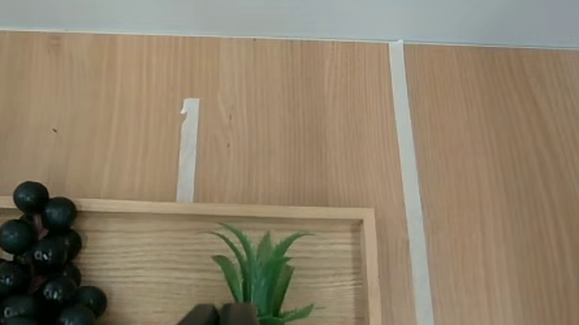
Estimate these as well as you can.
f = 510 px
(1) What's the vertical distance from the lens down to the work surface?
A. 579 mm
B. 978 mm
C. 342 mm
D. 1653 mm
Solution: C
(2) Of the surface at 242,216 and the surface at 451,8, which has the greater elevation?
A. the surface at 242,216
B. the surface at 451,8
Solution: B
